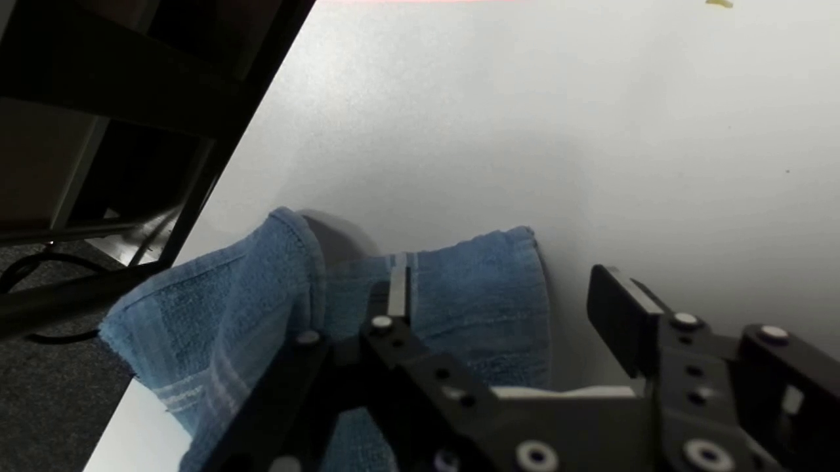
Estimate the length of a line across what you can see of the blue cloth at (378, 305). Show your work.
Physical size ≈ 18.9 cm
Endpoints: (131, 365), (541, 266)
Apparent size = sqrt((541 - 131)^2 + (365 - 266)^2) = 422 px
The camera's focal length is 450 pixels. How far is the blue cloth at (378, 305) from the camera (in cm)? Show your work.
Distance = focal length * physical size / apparent size = 450 * 18.9 / 422 = 20.2 cm
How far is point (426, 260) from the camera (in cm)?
20.4
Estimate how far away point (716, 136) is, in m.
0.188
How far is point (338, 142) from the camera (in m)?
0.212
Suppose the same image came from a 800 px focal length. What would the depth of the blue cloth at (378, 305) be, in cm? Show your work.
Distance = focal length * physical size / apparent size = 800 * 18.9 / 422 = 35.8 cm
